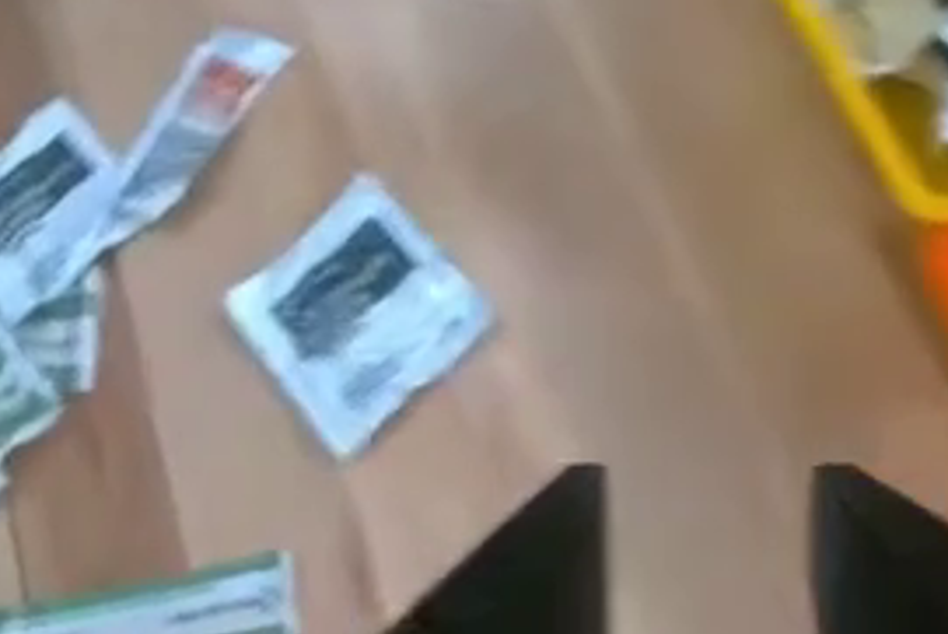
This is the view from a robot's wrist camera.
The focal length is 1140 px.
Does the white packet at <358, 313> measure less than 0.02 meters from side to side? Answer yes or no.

no

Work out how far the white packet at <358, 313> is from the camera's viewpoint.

0.284 meters

